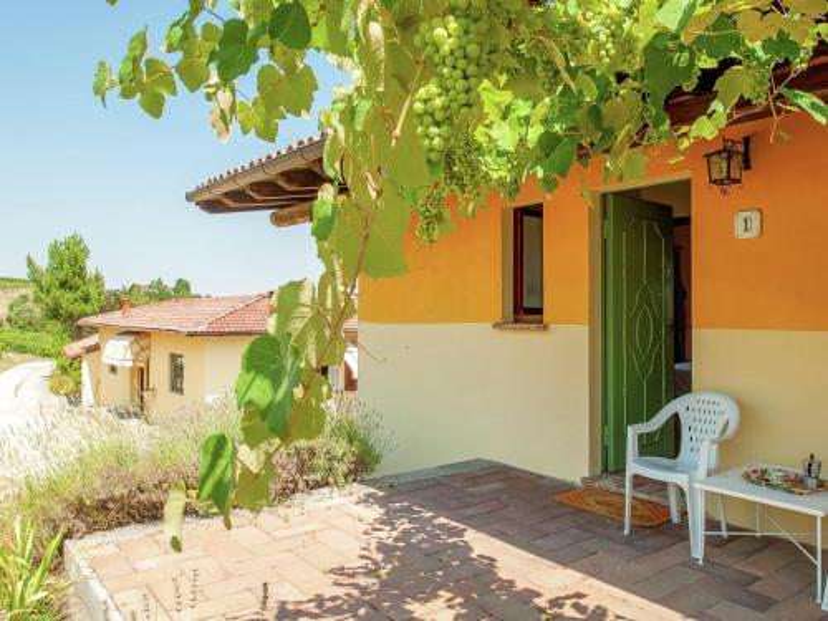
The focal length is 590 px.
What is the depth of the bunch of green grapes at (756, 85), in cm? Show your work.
Endpoints: (760, 65), (755, 105)
Actual size ~ 16.1 cm
Apparent size = sqrt((760 - 755)**2 + (105 - 65)**2) = 40 px
Distance = focal length * actual size / apparent size = 590 * 16.1 / 40 = 237.5 cm
